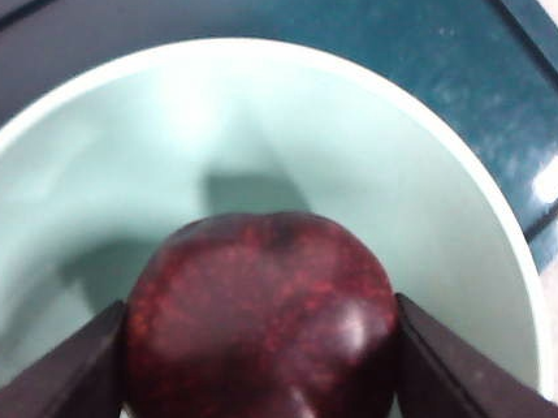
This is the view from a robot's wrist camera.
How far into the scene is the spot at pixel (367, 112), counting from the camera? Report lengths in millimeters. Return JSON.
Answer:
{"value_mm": 129}
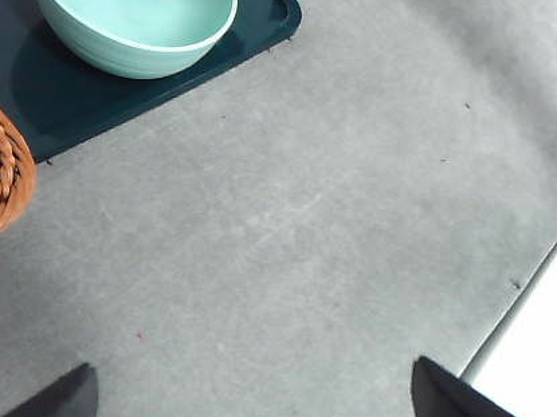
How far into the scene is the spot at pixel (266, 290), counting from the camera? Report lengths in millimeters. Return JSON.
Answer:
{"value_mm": 360}
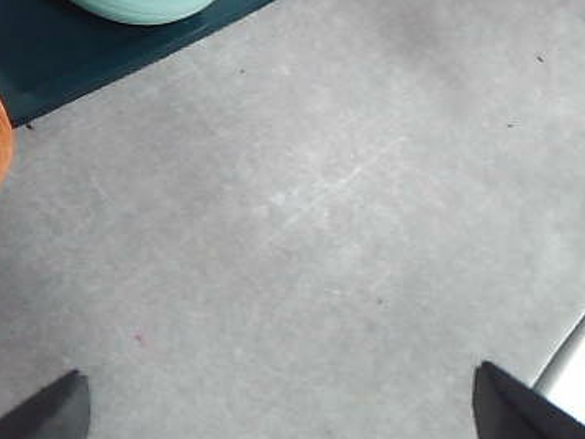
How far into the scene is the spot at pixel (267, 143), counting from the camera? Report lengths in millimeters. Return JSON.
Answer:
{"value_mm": 392}
